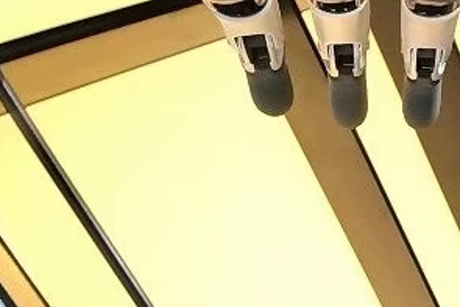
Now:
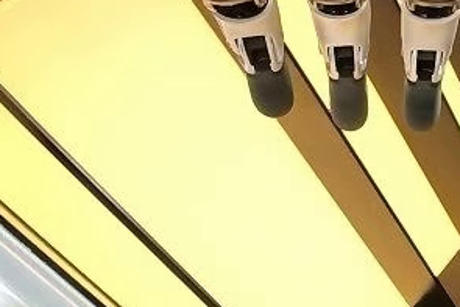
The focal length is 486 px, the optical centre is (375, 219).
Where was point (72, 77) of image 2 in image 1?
[144, 165]
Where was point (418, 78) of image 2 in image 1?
on the gripper
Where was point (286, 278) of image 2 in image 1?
out of view
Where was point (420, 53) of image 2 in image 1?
on the gripper
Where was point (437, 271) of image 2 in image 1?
out of view
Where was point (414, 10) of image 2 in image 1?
on the gripper
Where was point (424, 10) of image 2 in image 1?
on the gripper
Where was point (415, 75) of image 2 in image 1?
on the gripper
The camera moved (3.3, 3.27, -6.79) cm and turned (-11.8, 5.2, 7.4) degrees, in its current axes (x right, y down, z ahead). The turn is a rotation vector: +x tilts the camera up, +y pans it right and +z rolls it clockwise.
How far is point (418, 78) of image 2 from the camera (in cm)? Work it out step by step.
Match in image 1: it moves with the camera, so can't triangulate
Estimated depth ~ 17.2 cm
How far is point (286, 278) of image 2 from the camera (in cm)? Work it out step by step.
Match in image 1: out of view, so can't triangulate
Estimated depth ~ 71.0 cm
